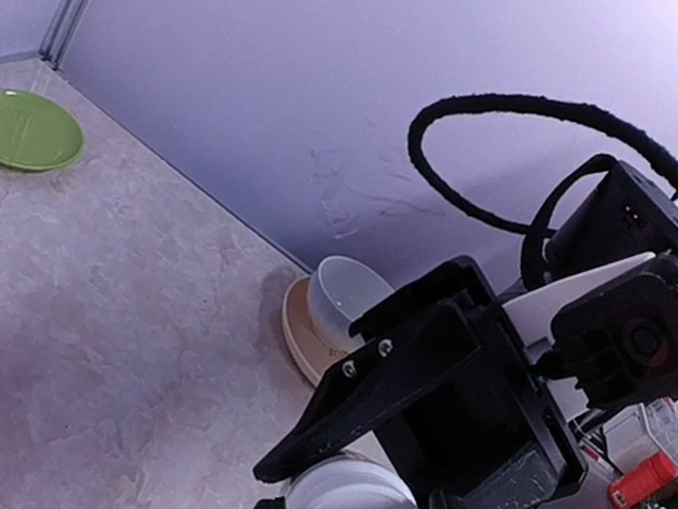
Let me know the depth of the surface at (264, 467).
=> 134 mm
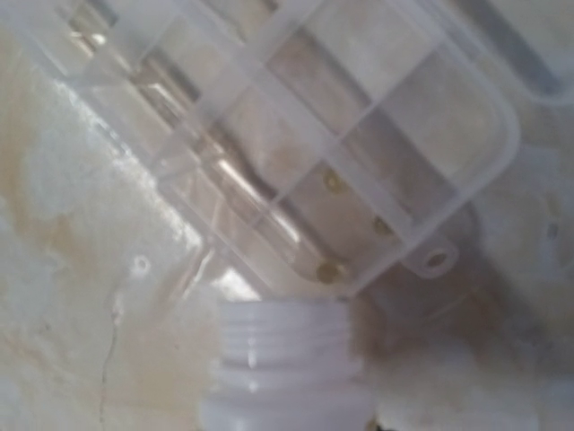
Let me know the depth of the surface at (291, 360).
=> 71 mm
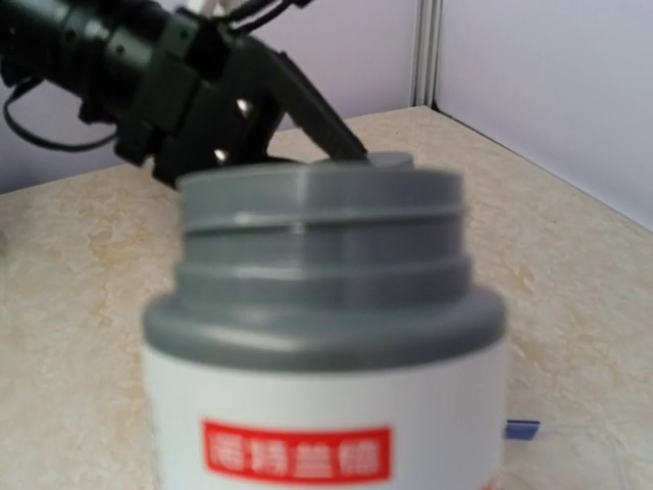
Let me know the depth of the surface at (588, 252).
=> 524 mm
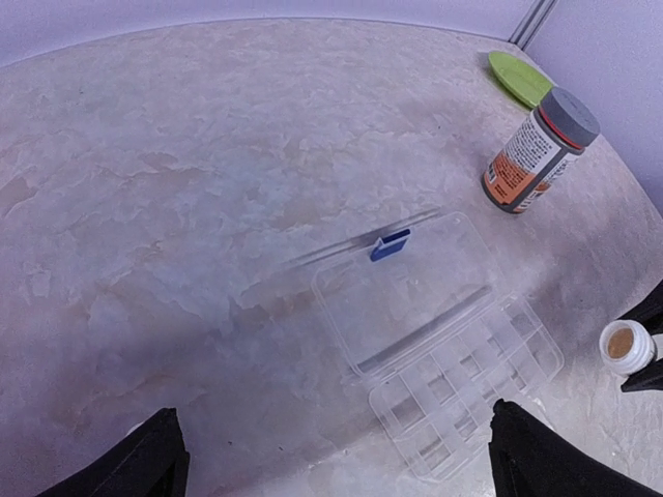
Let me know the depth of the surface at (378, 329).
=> 209 mm
